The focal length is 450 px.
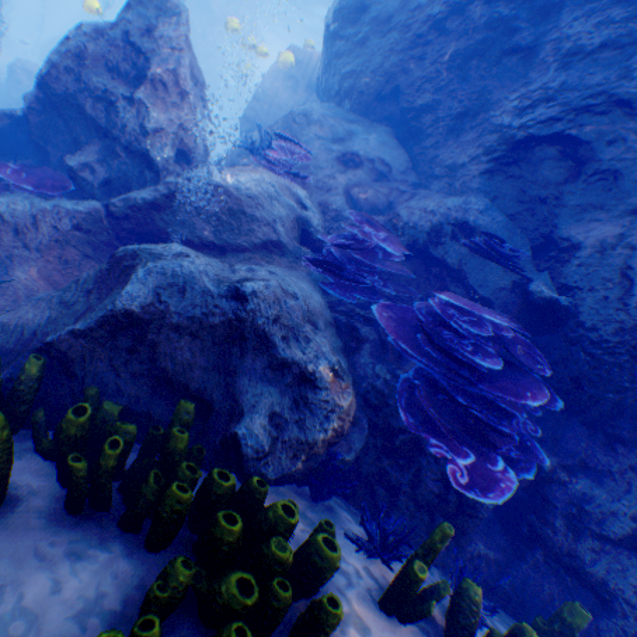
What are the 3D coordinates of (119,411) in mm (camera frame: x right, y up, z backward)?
(-1480, -681, -3271)

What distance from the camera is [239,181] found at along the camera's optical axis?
594cm

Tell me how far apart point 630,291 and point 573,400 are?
125cm

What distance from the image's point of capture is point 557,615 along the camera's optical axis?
3865 millimetres

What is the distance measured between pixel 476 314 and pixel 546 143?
9.77 feet

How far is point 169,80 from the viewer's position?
6641 millimetres

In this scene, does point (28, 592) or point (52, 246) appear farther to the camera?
point (52, 246)

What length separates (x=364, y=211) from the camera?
26.1 feet

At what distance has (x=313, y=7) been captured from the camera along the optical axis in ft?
113

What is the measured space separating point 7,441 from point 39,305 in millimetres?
2159

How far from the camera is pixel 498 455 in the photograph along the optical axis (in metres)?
4.26

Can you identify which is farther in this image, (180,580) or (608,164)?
(608,164)

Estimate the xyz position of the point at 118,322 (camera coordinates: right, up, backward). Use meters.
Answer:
(-1.64, -0.02, -3.54)

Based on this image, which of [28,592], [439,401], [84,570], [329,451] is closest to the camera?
[28,592]

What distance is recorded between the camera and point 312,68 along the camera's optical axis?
14226 mm

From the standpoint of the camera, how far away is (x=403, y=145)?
29.3 feet

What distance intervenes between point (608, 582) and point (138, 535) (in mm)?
4448

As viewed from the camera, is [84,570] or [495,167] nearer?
[84,570]

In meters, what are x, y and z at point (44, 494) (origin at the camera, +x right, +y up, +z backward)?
(-1.72, -1.09, -2.76)

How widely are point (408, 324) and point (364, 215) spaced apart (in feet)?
6.08

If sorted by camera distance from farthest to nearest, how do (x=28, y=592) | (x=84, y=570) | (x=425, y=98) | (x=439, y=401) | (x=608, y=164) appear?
(x=425, y=98), (x=608, y=164), (x=439, y=401), (x=84, y=570), (x=28, y=592)

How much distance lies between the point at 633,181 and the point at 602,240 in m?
0.89

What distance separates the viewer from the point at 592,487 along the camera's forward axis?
486 centimetres
